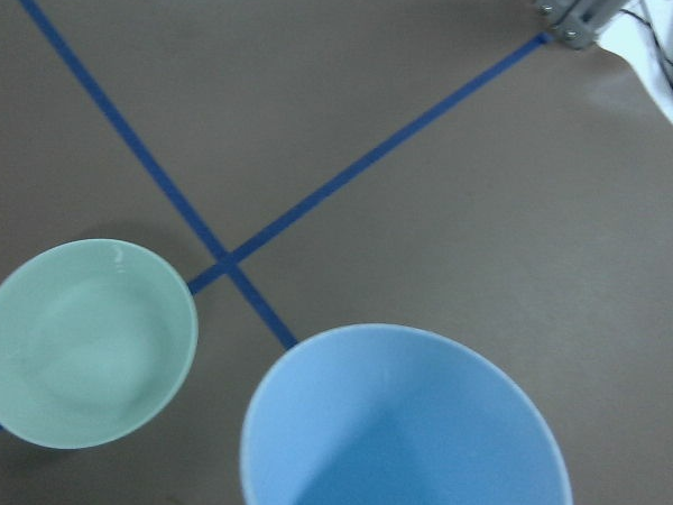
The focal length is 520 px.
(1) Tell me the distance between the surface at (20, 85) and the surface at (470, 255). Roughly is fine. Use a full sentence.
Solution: Taking depth into account, the surface at (20, 85) and the surface at (470, 255) are 363 mm apart.
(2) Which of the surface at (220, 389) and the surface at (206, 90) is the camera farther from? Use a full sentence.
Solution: Out of the surface at (220, 389) and the surface at (206, 90), the one further from the camera is the surface at (206, 90).
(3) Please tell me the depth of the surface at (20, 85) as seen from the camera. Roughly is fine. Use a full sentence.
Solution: The camera sees the surface at (20, 85) at a depth of 383 mm.
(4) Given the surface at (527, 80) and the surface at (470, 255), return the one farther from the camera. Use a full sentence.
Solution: Comparing the surface at (470, 255) and the surface at (527, 80), the more distant object is the surface at (527, 80).
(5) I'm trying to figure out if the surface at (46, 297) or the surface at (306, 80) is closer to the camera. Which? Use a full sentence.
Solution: Looking at the surface at (46, 297) and the surface at (306, 80), what sits nearer the lens is the surface at (46, 297).
